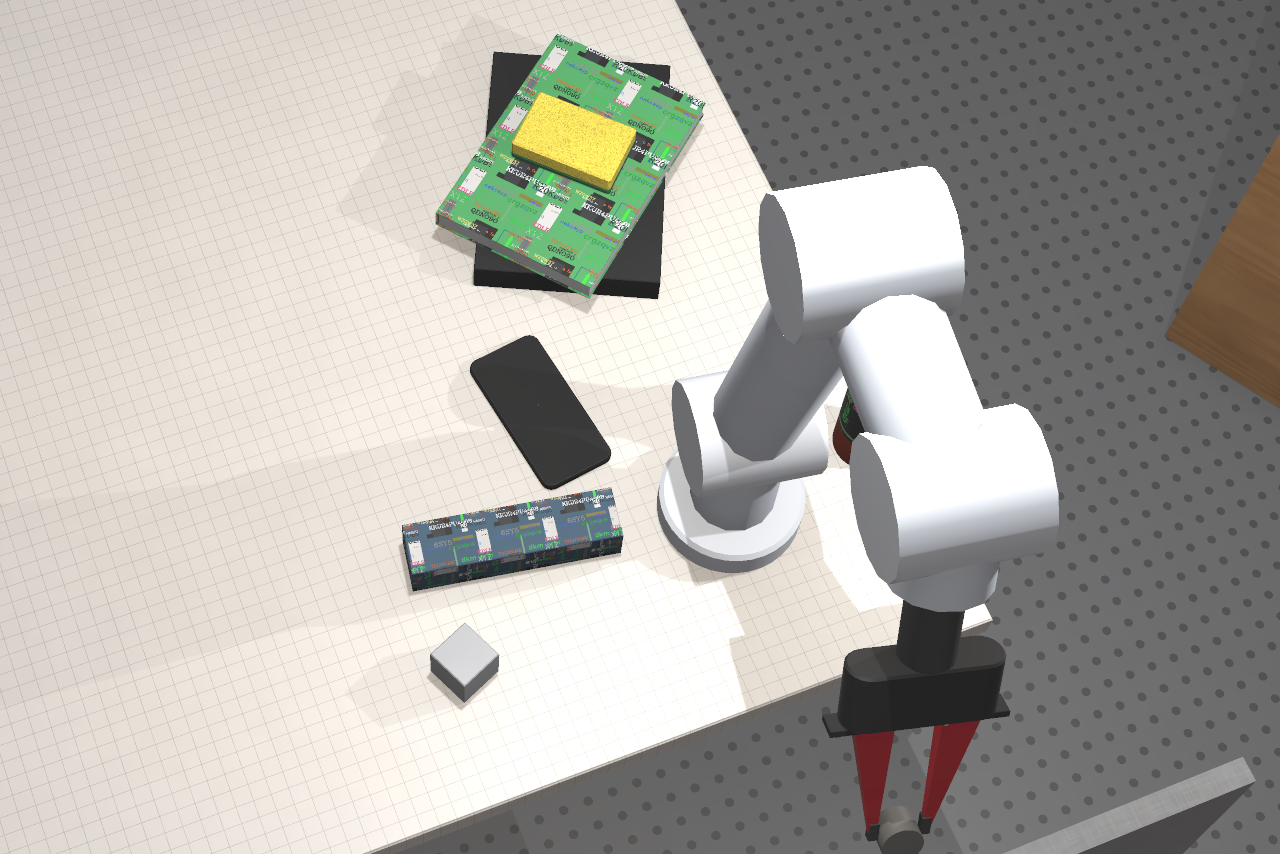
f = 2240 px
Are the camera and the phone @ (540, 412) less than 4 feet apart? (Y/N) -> N
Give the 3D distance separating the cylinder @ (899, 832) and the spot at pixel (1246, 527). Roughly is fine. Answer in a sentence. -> The actual distance between the cylinder @ (899, 832) and the spot at pixel (1246, 527) is close to 4 feet.
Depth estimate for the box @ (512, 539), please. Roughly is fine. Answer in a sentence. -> The camera's distance to the box @ (512, 539) comes out to 6 feet.
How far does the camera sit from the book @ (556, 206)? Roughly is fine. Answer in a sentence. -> The range from the camera to the book @ (556, 206) is 7 feet.
